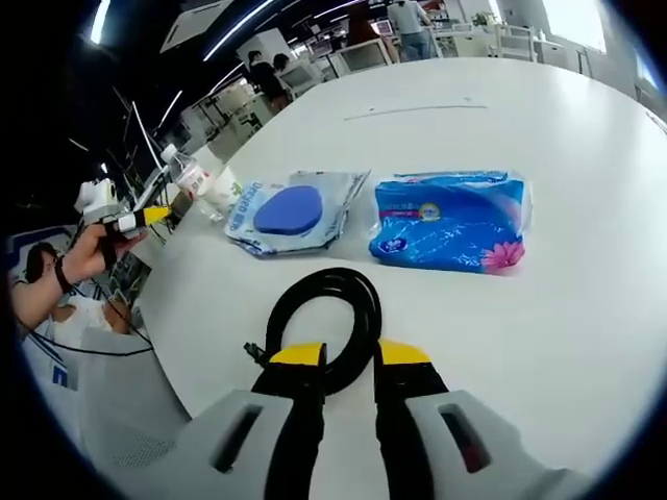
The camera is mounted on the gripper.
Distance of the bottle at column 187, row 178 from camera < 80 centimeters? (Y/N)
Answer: Y.
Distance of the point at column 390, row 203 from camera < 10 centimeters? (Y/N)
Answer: N.
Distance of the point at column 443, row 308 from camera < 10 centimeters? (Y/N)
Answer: N.
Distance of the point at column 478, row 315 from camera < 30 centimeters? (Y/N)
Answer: Y.
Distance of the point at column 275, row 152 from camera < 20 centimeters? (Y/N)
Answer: N.
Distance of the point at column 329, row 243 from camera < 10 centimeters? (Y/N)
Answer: N.
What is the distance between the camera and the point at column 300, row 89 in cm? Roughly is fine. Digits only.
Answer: 235
